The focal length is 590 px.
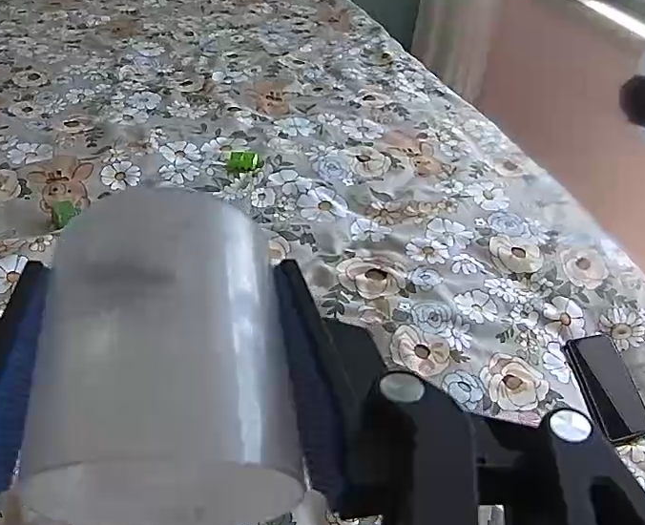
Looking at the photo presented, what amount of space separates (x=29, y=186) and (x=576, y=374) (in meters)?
0.811

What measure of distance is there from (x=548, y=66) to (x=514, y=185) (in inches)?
40.26

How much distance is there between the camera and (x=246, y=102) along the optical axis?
3.609 feet

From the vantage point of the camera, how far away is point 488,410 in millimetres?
615

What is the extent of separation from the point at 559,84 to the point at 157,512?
6.328 ft

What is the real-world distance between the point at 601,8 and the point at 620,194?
21.89 inches

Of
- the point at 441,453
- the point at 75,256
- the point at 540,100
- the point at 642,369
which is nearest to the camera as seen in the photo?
the point at 441,453

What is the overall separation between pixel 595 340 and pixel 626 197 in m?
1.039

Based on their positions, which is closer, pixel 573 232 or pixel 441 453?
pixel 441 453

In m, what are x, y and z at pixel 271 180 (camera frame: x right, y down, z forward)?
(-0.079, -0.127, 0.902)

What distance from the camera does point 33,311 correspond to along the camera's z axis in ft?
0.289

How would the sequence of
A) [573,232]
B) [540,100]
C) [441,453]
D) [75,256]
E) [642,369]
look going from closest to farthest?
[441,453]
[75,256]
[642,369]
[573,232]
[540,100]

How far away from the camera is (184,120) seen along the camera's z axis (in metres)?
1.021

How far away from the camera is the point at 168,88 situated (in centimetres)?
111.2

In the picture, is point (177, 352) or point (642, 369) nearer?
point (177, 352)

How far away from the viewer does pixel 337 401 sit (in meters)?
0.085

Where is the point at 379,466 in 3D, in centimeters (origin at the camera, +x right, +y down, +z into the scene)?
(0.9, 2.8, 7.8)

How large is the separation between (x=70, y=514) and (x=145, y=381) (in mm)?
34

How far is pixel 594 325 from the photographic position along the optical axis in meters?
0.745

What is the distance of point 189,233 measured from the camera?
0.102 m

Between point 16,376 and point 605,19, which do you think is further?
point 605,19

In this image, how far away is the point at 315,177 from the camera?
3.040 ft

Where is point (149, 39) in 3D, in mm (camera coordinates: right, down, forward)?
(-413, -541, 1299)
